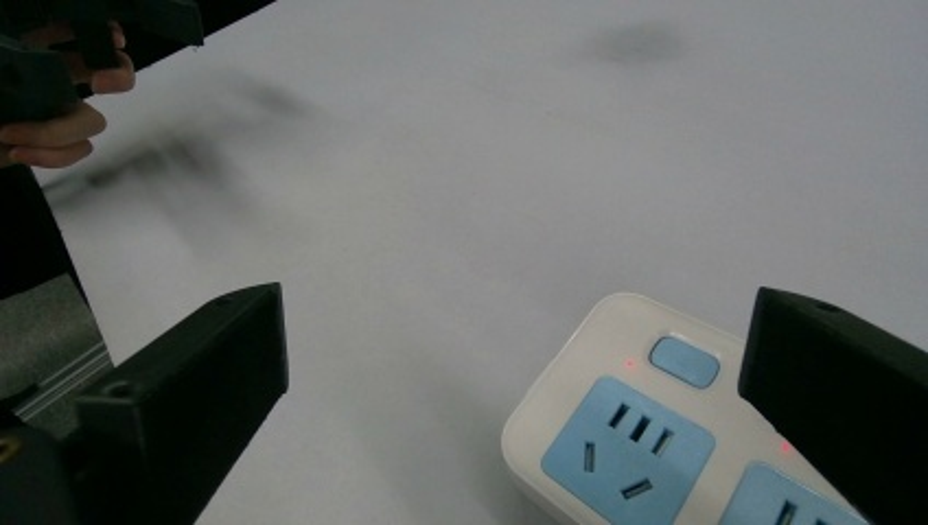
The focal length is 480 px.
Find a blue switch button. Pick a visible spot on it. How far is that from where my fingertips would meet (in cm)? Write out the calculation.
Where the fingertips would meet: at (500, 289), depth ≈ 11.2 cm
Blue switch button: at (677, 357), depth ≈ 14.0 cm
Forward = object depth − fingertip depth = 14.0 − 11.2 = 2.8 cm
Right of the fingertips ≈ 5.4 cm
Down from the fingertips ≈ 2.2 cm
Distance = √(forward² + right² + down²) = √(2.8² + 5.4² + 2.2²) = 6.5 cm
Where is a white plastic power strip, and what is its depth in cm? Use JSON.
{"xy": [629, 322], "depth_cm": 15.1}
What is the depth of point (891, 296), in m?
0.164
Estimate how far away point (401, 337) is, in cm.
20.4
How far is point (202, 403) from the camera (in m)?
0.066
